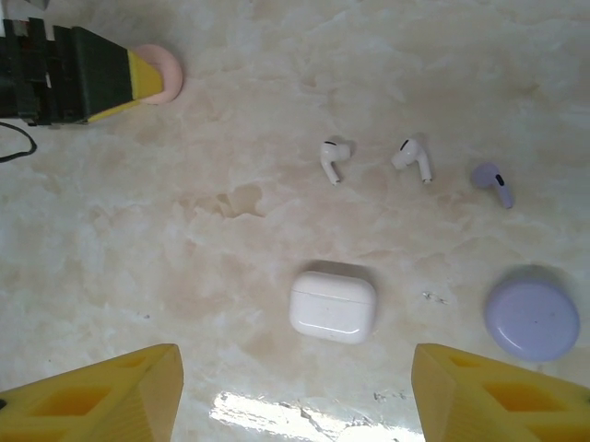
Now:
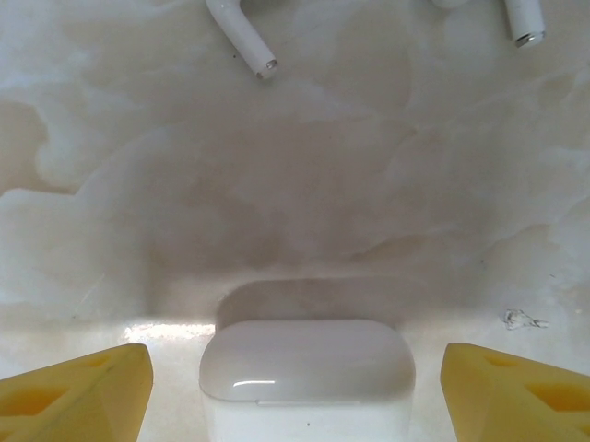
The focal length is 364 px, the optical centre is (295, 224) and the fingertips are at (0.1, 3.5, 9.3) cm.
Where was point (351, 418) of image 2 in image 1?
[345, 308]
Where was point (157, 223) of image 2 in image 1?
[289, 231]
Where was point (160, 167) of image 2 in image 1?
[295, 211]
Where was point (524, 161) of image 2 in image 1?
[432, 225]
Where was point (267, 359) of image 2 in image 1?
[316, 279]
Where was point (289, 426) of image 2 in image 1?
[320, 308]
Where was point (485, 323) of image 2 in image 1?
[416, 296]
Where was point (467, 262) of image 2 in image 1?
[408, 265]
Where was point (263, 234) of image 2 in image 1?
[326, 241]
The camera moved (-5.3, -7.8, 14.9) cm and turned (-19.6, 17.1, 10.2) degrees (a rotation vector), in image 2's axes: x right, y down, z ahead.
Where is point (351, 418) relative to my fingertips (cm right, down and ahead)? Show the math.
Match in image 1: (345, 308)
Lens distortion: small
Corrected for the turn = (345, 308) rotated by (19.6, -17.1, -10.2) degrees = (238, 181)
Parallax in y = 181 - 418 = -237 px
Pixels from centre = 181 - 224 = -43 px
Depth = (focal length × move down - pixels from centre × move ahead) / parallax = (364 × (-7.8) - (-43) × 14.9) / (-237) = (-2839.2 - (-640.7)) / (-237) = -2198.5 / (-237) = 9.3 cm
Right of the camera = (x - centre x) × depth / focal length = (351 - 295) × 9.3 / 364 = 1.4 cm
Down from the camera = (y - centre y) × depth / focal length = (418 - 224) × 9.3 / 364 = 5.0 cm
From the fingertips = (right, down, depth) - fingertips = (1.4, 5.0, 9.3) - (0.1, 3.5, 9.3) = (1.3, 1.5, 0.0) cm
If I closed now, would that point be between the fingertips? maybe
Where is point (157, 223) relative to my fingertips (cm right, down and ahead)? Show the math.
Match in image 1: (289, 231)
Lens distortion: small
Corrected for the turn = (289, 231) rotated by (19.6, -17.1, -10.2) degrees = (162, 110)
Parallax in y = 110 - 223 = -113 px
Pixels from centre = 110 - 224 = -114 px
Depth = (focal length × move down - pixels from centre × move ahead) / parallax = (364 × (-7.8) - (-114) × 14.9) / (-113) = (-2839.2 - (-1698.6)) / (-113) = -1140.6 / (-113) = 10.1 cm
Right of the camera = (x - centre x) × depth / focal length = (157 - 295) × 10.1 / 364 = -3.8 cm
Down from the camera = (y - centre y) × depth / focal length = (223 - 224) × 10.1 / 364 = 0.0 cm
From the fingertips = (right, down, depth) - fingertips = (-3.8, 0.0, 10.1) - (0.1, 3.5, 9.3) = (-3.9, -3.5, 0.8) cm
If I closed now, would that point be between the fingertips? no
